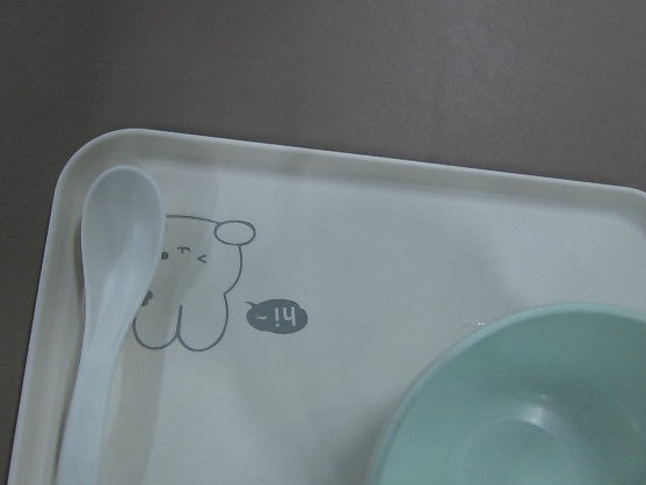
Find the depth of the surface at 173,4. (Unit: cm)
Its depth is about 27.4 cm.
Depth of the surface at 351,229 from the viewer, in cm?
Its depth is about 26.5 cm.
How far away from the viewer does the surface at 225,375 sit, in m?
About 0.247 m.
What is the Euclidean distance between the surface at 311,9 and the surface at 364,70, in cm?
~4.2 cm
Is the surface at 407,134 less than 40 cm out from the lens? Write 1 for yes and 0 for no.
1
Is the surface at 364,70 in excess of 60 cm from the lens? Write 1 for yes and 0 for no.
0
